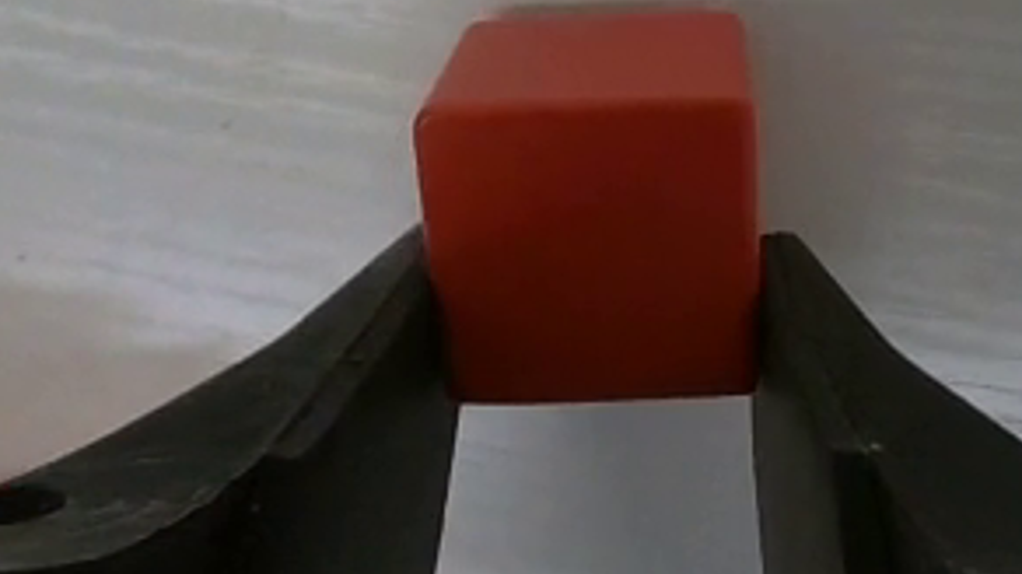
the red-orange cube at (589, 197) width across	3.1cm
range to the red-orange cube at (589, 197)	12.5cm
